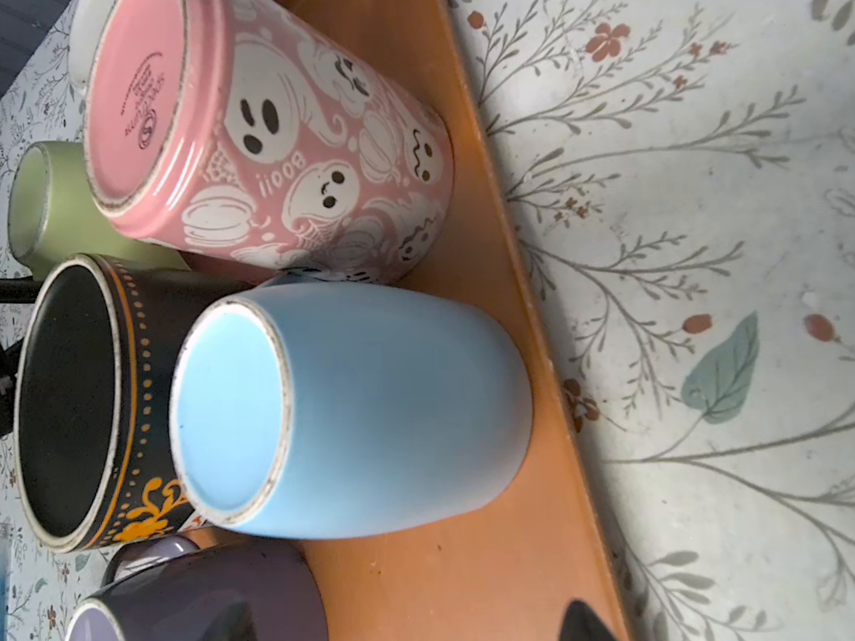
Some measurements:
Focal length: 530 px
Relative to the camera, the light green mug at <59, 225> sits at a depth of 26.2 cm.
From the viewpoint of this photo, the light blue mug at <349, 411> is 13.6 cm away.
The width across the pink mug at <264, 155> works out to 8.1 cm.
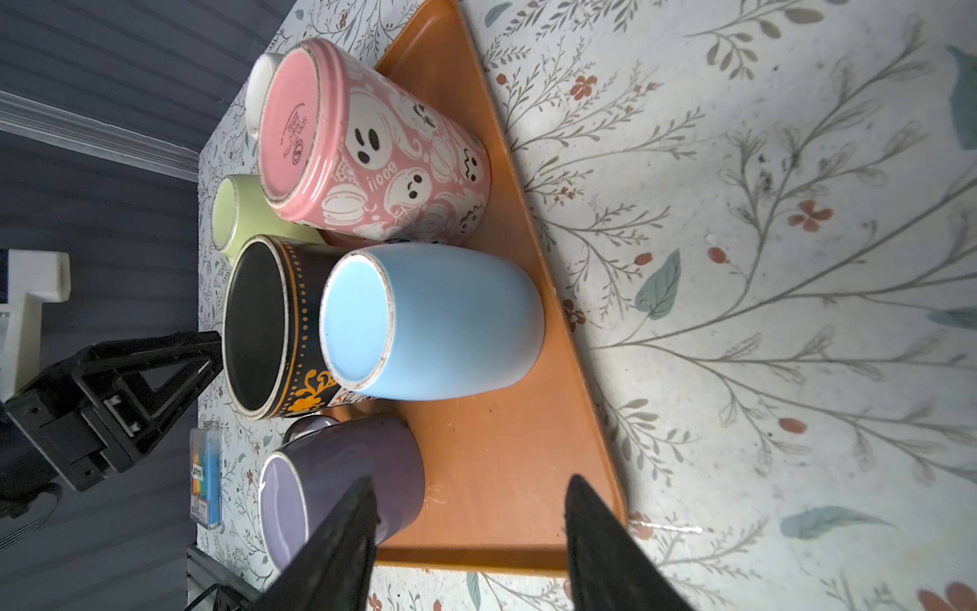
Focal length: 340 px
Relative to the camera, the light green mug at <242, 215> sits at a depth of 25.9 cm.
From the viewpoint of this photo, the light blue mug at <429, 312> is 14.3 cm away.
